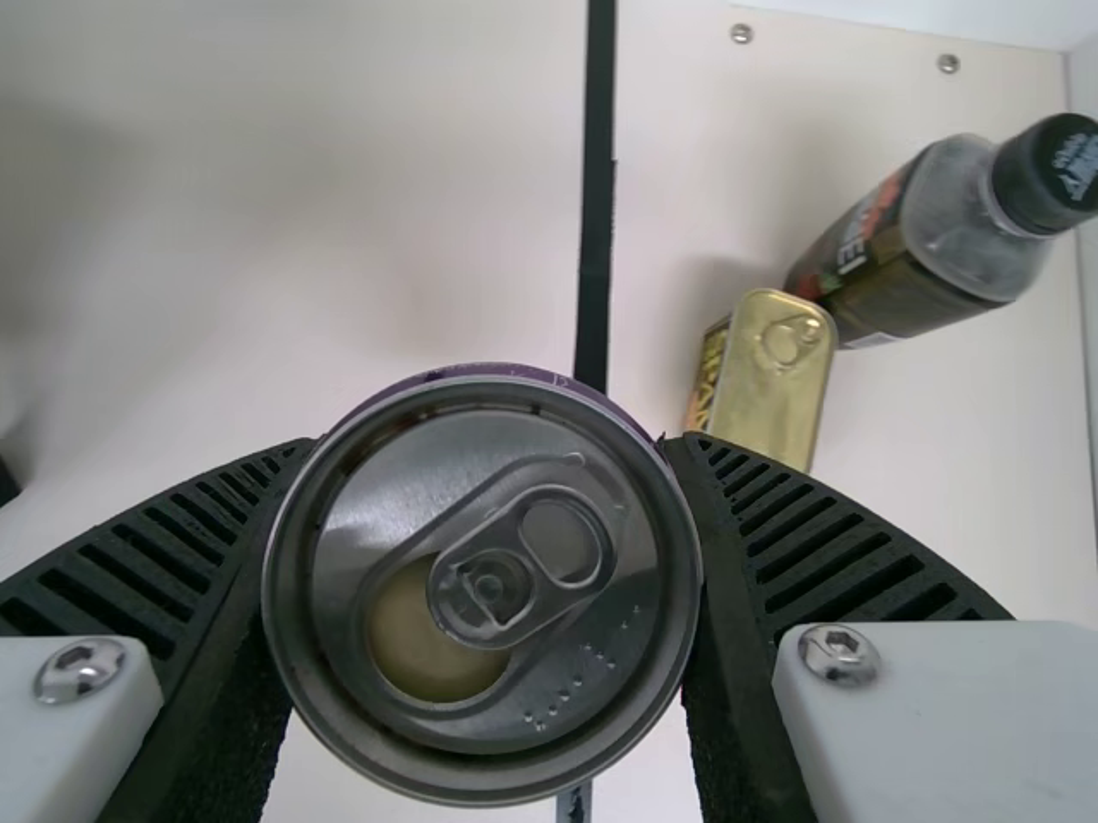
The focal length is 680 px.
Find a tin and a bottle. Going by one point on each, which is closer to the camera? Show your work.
Tin: at (767, 396), depth: about 33.4 cm
Bottle: at (899, 258), depth: about 28.2 cm
Compare the depths: 28.2 < 33.4
Closer to the camera: bottle
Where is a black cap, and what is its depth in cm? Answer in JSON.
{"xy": [1050, 174], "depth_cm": 23.4}
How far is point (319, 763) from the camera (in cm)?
32.3
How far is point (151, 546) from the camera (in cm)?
8.5
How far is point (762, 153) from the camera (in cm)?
40.6
